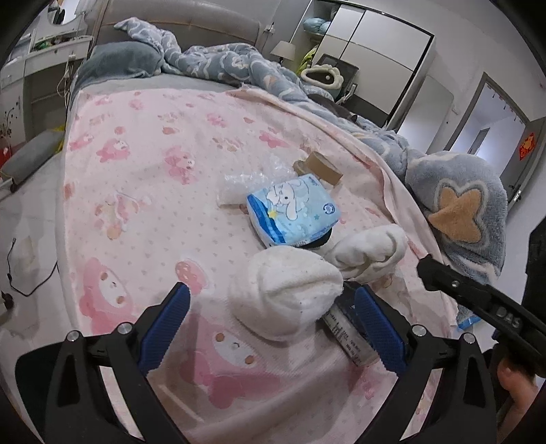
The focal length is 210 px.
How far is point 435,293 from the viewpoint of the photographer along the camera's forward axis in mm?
226

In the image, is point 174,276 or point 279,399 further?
point 174,276

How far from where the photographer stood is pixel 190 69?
0.691m

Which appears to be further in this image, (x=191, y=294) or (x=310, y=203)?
(x=310, y=203)

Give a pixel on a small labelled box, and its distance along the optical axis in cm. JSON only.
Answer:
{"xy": [348, 338], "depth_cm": 11.3}

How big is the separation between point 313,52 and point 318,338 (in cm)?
283.3

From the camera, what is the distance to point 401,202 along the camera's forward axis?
11.99 inches

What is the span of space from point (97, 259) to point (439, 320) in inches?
14.38

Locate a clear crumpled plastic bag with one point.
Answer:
(249, 181)

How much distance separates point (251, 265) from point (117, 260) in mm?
102

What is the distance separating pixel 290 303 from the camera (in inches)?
4.17

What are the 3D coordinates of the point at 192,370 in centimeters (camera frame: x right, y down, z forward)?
(-4.5, 8.3, 9.4)

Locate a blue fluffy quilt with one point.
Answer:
(457, 205)

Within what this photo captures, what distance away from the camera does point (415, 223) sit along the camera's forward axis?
0.291m

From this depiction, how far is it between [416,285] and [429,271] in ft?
0.420

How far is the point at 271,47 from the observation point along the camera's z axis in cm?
167.2

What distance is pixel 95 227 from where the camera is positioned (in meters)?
0.134

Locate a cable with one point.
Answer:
(25, 294)

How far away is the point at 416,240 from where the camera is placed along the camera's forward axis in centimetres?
28.3

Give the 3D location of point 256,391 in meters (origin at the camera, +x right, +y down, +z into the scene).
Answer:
(-0.009, 0.098, 0.096)

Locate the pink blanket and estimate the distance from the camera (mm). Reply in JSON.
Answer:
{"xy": [143, 178], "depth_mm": 190}

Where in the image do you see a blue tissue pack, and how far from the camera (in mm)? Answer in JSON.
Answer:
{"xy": [293, 212], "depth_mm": 186}

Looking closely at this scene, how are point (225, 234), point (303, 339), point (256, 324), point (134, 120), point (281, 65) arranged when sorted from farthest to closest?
point (281, 65)
point (134, 120)
point (225, 234)
point (303, 339)
point (256, 324)
